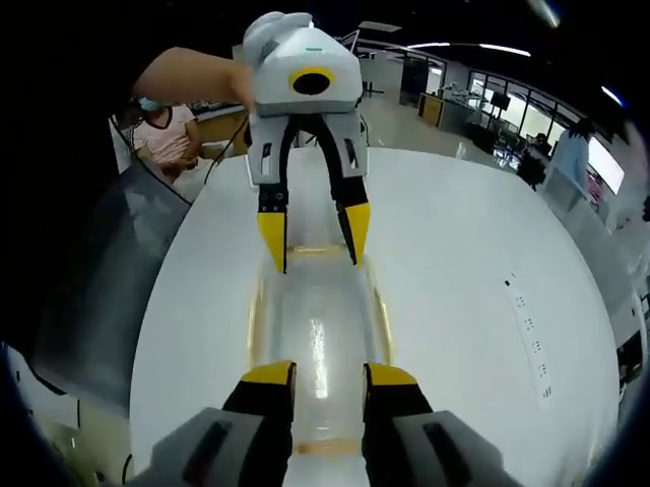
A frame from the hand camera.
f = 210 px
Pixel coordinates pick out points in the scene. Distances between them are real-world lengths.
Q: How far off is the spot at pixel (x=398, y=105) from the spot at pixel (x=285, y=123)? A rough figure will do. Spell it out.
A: six hundred forty-nine centimetres
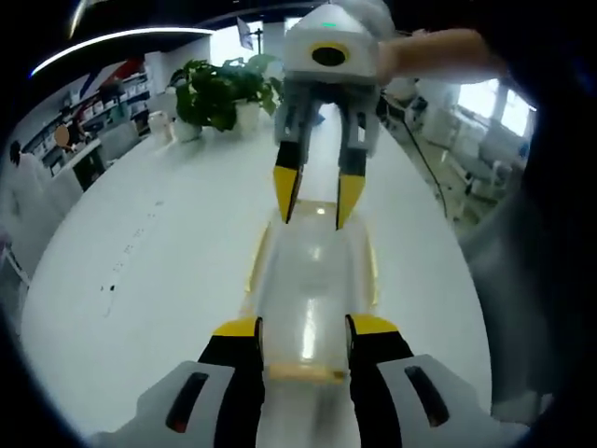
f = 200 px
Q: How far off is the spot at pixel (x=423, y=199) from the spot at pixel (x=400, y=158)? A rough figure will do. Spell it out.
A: twenty centimetres
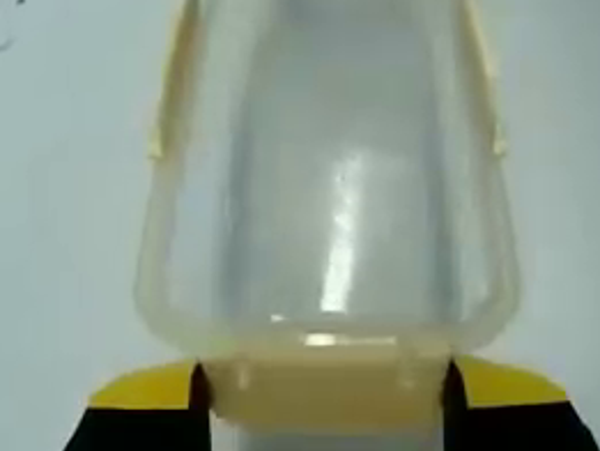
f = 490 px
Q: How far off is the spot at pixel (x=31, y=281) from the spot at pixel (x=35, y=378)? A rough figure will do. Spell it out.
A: six centimetres
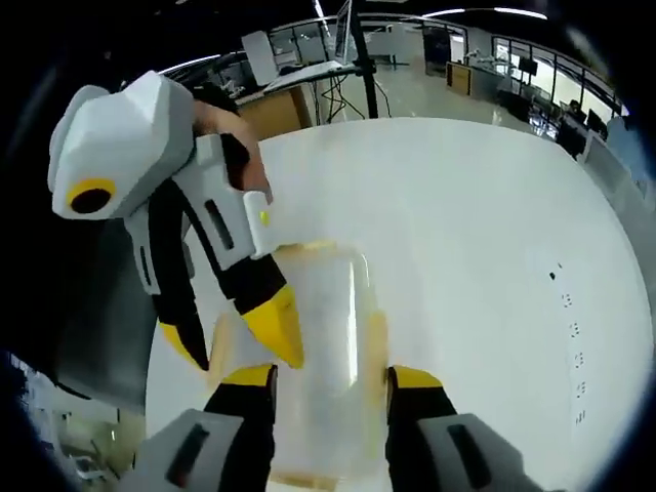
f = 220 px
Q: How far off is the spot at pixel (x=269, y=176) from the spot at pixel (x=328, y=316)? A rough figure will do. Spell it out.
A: thirty-one centimetres
